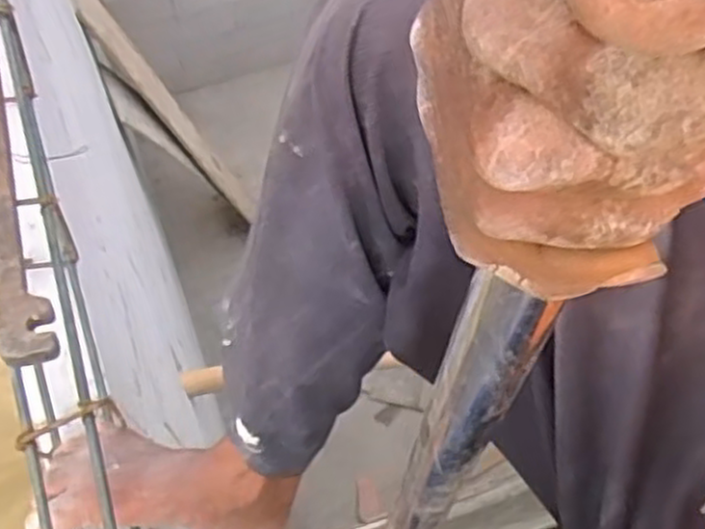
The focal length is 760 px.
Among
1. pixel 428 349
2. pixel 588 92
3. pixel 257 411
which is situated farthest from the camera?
pixel 257 411

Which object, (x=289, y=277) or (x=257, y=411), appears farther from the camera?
(x=257, y=411)

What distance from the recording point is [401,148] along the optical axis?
0.378m

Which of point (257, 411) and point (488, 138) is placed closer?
point (488, 138)

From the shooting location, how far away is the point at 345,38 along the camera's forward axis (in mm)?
369

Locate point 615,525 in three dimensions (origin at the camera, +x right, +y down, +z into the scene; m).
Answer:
(0.130, 0.130, 0.380)

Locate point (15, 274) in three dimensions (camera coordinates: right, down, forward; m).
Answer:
(-0.234, 0.006, 0.514)

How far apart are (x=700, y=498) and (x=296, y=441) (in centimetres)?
27.4

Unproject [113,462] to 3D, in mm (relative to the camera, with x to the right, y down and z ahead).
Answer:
(-197, 163, 605)

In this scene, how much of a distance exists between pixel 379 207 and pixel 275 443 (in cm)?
23.1

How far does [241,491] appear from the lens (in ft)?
1.897

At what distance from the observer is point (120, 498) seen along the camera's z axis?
1.929 feet

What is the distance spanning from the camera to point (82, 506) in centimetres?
58.3

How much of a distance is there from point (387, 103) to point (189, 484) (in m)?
0.361

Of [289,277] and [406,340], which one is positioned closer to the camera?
[406,340]

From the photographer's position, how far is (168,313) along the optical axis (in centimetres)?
248.1

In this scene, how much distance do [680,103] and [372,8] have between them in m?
0.260

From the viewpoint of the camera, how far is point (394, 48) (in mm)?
351

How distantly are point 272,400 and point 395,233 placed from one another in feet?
0.579

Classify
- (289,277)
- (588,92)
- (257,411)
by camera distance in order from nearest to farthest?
(588,92)
(289,277)
(257,411)

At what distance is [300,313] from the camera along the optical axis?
0.473m

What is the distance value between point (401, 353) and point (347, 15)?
0.177m

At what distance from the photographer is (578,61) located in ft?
0.382
